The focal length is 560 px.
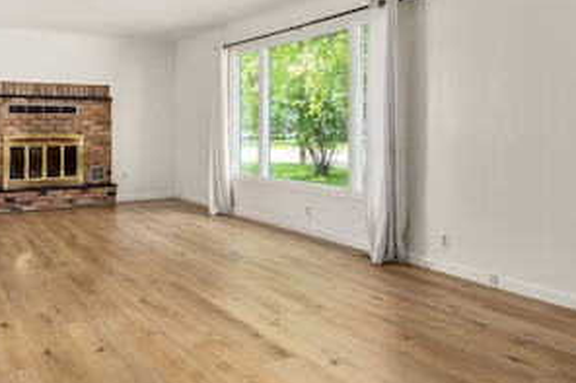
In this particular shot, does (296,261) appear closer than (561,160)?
No

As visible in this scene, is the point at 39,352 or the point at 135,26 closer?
the point at 39,352

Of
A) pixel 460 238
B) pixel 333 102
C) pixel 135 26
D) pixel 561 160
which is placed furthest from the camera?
pixel 135 26

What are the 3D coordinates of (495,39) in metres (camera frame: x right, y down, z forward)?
(1.49, -1.11, 4.01)

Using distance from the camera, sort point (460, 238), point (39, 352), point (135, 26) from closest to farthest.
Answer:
point (39, 352)
point (460, 238)
point (135, 26)

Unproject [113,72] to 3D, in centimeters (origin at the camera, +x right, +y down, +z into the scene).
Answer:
(-270, -184, 832)

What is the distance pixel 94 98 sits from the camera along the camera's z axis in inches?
321

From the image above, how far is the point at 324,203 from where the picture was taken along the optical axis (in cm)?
587

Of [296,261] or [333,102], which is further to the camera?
[333,102]

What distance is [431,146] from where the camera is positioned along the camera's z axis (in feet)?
15.0

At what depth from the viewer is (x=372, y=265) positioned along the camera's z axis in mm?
4760

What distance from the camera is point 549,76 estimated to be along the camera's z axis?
3.70 meters

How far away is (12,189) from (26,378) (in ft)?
18.6

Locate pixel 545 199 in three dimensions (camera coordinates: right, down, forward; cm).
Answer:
(169, 3, 381)

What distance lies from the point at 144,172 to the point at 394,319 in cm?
619

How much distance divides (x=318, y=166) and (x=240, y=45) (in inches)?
82.2

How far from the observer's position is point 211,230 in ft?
20.5

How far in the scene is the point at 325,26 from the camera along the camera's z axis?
18.3 feet

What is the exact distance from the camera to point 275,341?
10.1 feet

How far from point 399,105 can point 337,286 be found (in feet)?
5.18

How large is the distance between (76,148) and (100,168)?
46 cm

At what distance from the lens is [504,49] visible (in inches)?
156

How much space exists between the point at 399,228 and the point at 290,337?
1.93m
